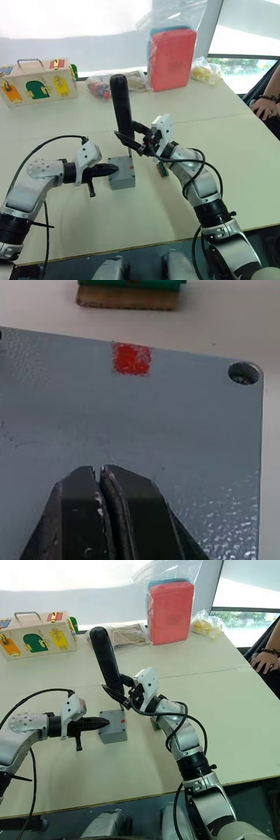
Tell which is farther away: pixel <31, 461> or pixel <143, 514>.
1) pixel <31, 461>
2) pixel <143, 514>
1)
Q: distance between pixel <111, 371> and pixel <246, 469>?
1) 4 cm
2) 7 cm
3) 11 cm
1)
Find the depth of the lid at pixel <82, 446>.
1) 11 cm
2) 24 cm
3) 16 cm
1)
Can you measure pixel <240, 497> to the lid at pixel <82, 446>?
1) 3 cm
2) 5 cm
1)
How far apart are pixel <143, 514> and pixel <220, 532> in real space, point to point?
3 cm
